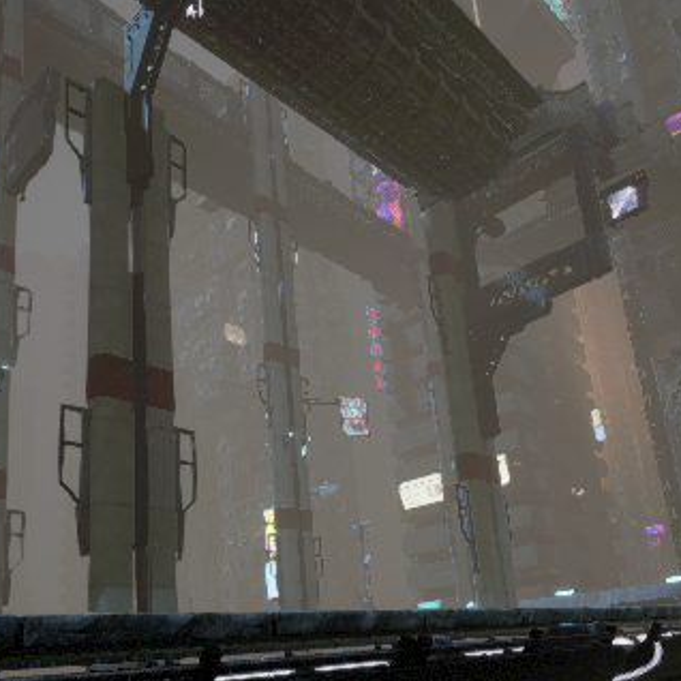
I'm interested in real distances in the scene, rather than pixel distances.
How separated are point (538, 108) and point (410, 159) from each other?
5.21m

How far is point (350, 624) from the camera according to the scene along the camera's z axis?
11.5 feet

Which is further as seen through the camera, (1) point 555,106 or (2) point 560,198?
(2) point 560,198

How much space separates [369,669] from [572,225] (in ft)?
155

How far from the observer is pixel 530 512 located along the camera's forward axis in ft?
164

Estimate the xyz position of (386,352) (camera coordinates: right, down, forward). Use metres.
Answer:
(4.09, 1.67, 64.17)

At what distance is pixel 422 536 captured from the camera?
5554cm

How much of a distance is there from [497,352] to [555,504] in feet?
98.0

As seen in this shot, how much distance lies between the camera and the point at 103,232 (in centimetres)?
1775

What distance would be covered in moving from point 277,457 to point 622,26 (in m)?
43.1

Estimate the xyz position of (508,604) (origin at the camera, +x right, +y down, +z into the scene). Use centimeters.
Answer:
(645, 1024, 2508)

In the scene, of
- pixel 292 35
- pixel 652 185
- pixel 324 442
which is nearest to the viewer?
pixel 292 35

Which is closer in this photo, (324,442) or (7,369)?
(7,369)

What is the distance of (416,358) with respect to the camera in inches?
2423

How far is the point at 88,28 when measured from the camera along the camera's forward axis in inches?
1486

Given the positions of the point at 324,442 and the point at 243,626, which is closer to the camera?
the point at 243,626

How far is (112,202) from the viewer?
18354mm

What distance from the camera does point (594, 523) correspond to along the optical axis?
5779 centimetres

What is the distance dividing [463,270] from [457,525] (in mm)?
19702

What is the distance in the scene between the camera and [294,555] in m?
32.2

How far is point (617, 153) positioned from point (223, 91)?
22645 mm

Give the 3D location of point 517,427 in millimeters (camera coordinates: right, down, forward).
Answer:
(13844, 7264, 54339)

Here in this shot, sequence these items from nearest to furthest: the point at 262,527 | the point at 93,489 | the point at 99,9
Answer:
the point at 93,489 < the point at 99,9 < the point at 262,527
